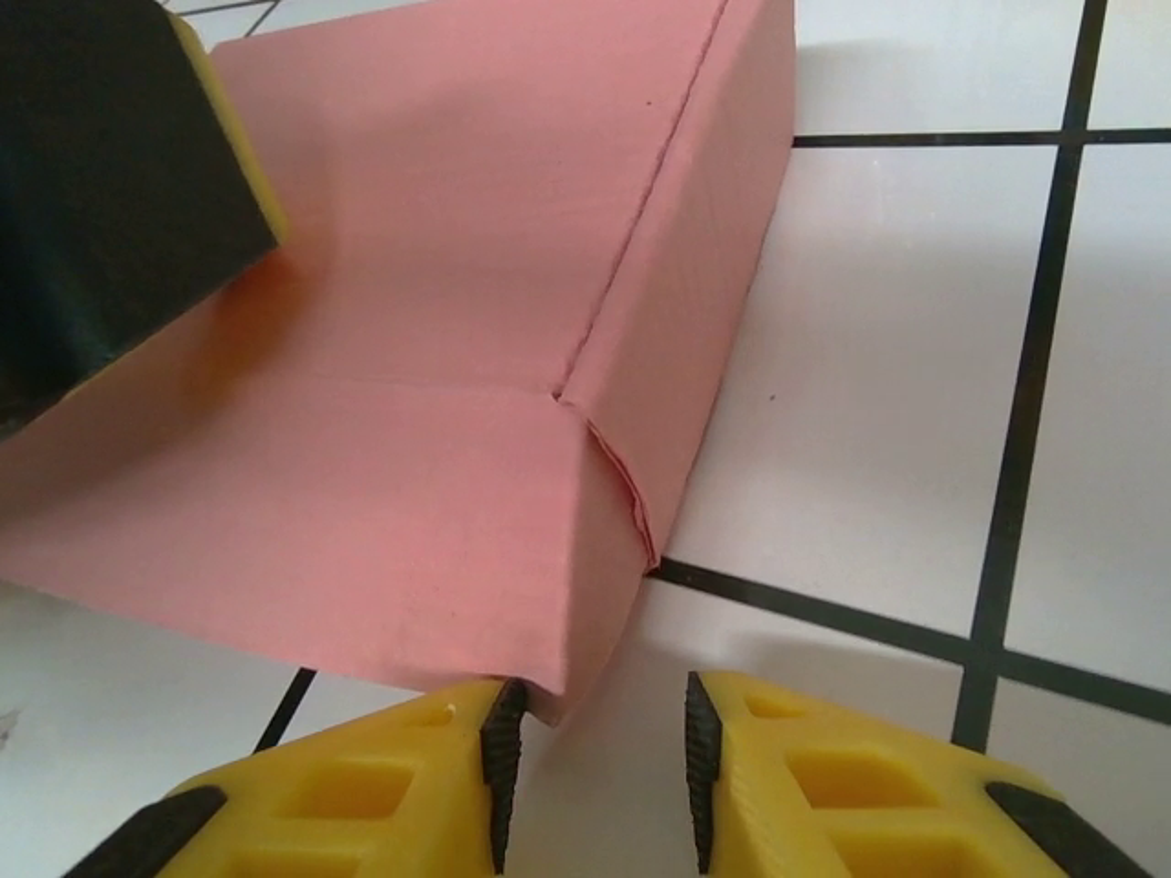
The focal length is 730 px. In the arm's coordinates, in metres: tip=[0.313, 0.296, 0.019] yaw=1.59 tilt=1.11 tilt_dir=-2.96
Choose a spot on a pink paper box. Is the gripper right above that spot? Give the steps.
Pink paper box: at (399, 461)
Going straight down, the gripper lands at: (601, 713)
Offset right in the image ≈ -0.018 m
Offset up in the image ≈ 0.027 m
Image right, in the arm's axes = (cos(yaw), sin(yaw)) = (cos(1.59), sin(1.59)) = (-0.019, 1.000)
Image up, in the arm's axes = (-sin(yaw), cos(yaw)) = (-1.000, -0.019)
Move = offset right · image right + offset up · image up = -0.018 · (-0.019, 1.000) + 0.027 · (-1.000, -0.019) = (-0.027, -0.019) m
Target = tip + move = (0.313, 0.296) + (-0.027, -0.019) = (0.286, 0.277) m
Length of the move = √((-0.027)² + (-0.019)²) = 0.033 m
Lined up (within 0.02 m)? 0.033 ≥ 0.02, so no
